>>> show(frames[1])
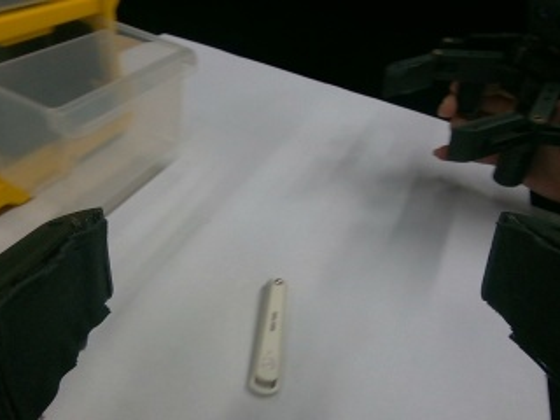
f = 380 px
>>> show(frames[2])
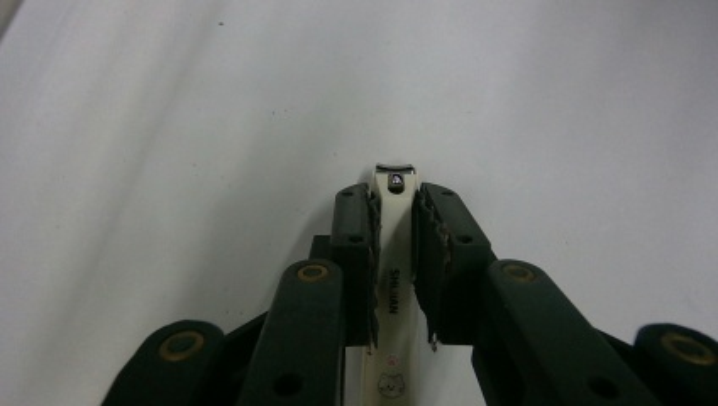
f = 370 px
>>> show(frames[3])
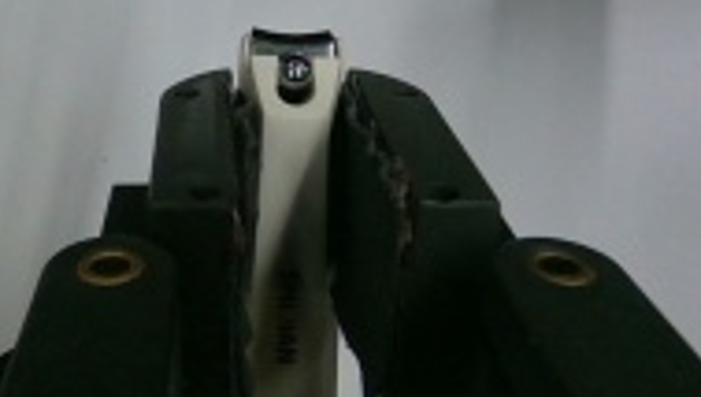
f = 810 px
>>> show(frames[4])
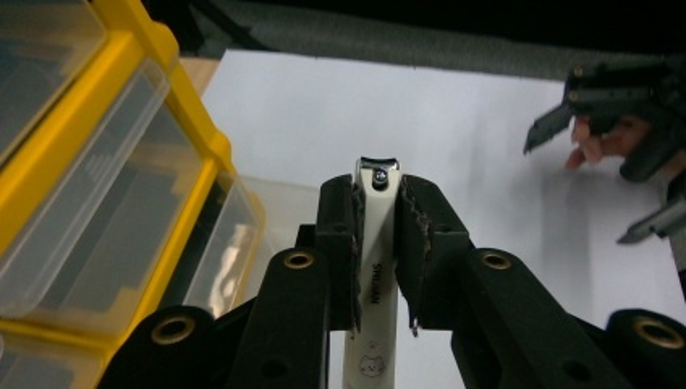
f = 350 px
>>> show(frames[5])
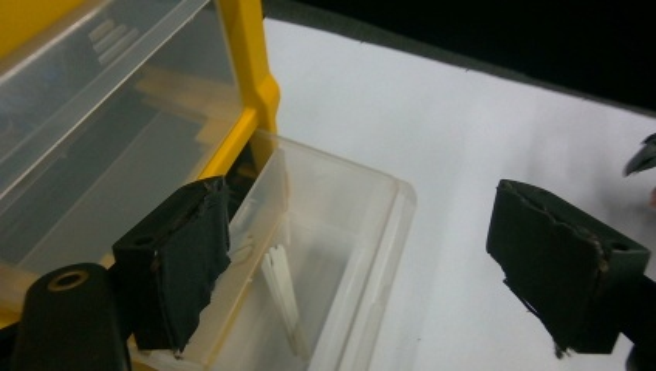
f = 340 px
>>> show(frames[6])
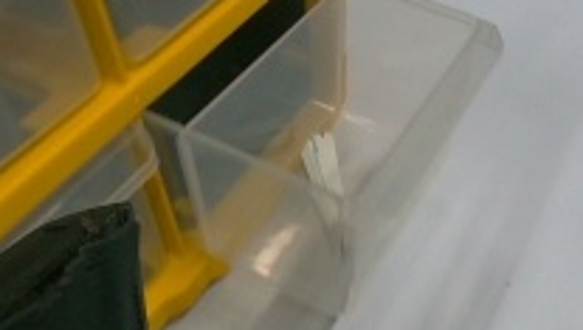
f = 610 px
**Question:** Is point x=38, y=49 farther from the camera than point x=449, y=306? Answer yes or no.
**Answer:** No

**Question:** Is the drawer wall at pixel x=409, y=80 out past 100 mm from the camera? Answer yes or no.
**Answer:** Yes

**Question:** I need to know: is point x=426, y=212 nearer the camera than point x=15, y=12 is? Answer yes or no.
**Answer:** No

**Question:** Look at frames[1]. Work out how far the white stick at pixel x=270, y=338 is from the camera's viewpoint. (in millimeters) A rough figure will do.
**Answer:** About 216 mm

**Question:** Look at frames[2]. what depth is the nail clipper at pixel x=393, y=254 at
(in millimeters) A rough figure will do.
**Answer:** About 88 mm

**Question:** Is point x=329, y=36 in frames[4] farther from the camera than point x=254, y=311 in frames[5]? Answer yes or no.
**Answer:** Yes

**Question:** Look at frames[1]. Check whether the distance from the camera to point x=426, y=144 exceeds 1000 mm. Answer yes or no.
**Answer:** No

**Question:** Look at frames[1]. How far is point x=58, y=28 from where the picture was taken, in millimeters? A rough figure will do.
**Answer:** About 251 mm

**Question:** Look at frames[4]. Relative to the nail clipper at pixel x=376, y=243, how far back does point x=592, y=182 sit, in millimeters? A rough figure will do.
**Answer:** About 252 mm

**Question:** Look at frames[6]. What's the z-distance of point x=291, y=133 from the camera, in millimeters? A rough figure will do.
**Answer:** About 296 mm

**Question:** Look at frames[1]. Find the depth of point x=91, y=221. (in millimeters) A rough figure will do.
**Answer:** About 83 mm

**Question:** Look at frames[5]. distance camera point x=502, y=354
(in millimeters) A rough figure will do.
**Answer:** About 224 mm

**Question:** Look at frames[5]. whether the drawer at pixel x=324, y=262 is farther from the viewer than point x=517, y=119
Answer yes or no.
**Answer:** No

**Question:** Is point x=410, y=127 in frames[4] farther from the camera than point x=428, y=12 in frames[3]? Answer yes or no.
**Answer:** Yes

